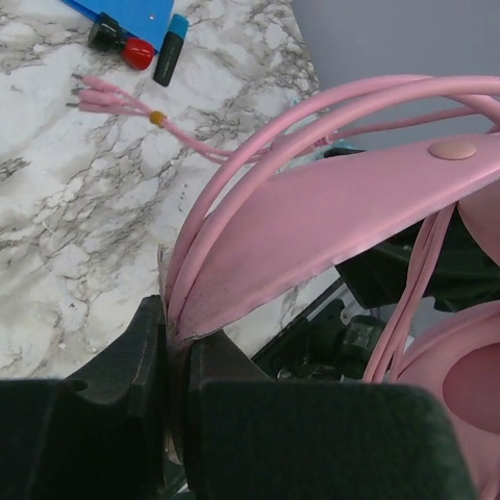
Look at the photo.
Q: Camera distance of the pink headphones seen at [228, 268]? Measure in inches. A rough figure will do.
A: 4 inches
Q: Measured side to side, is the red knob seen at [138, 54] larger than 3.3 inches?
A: no
